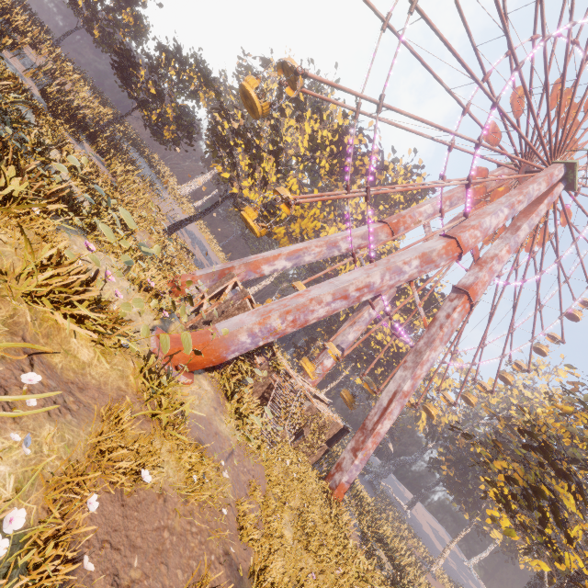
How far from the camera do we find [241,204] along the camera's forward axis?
3116 cm

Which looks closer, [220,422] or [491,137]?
[220,422]

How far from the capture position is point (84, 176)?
14664mm

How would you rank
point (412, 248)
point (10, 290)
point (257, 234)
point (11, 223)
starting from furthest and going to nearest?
point (412, 248) → point (257, 234) → point (11, 223) → point (10, 290)

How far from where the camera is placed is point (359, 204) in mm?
55531

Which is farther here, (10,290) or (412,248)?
(412,248)

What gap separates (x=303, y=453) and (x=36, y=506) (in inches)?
751

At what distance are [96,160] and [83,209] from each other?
15.4 m

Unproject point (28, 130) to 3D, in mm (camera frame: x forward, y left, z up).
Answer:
(11812, 10687, 6589)

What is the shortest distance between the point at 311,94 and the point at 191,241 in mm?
25825

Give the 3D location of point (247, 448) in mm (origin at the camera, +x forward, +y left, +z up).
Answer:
(11812, 1864, -6220)

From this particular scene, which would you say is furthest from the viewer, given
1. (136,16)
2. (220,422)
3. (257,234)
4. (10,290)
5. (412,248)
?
(136,16)

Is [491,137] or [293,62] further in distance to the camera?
[491,137]

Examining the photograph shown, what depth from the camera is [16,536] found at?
131 inches

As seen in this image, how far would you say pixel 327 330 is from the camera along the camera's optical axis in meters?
52.4

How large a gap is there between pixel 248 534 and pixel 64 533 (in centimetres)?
588

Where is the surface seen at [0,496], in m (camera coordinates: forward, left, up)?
(3.15, 3.15, -2.17)

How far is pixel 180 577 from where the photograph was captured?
5.16 meters

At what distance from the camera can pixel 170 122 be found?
2939cm

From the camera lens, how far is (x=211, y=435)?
34.6 ft

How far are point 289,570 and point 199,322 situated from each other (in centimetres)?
1028

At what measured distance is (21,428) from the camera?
4.07 meters

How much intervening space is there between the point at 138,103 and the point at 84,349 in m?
26.9
